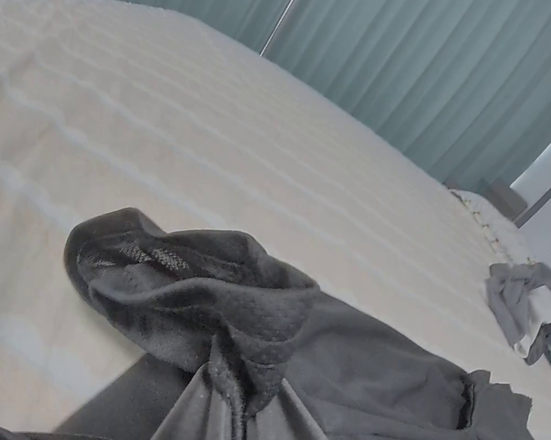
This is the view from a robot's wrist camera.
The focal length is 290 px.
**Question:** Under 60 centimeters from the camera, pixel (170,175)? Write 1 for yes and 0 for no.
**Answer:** 1

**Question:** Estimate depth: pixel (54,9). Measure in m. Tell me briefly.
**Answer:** Pixel (54,9) is at a depth of 0.366 meters.

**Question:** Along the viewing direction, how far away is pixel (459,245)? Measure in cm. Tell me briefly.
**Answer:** The camera is separated from pixel (459,245) by 69.1 centimeters.

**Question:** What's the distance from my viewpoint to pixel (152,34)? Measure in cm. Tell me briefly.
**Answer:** The z-distance from the camera to pixel (152,34) is 55.3 centimeters.

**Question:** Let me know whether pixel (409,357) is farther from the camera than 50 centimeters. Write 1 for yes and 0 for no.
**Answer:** 0

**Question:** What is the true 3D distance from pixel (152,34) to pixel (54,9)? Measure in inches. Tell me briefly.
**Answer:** Measured point to point, pixel (152,34) and pixel (54,9) are 9.0 inches apart.

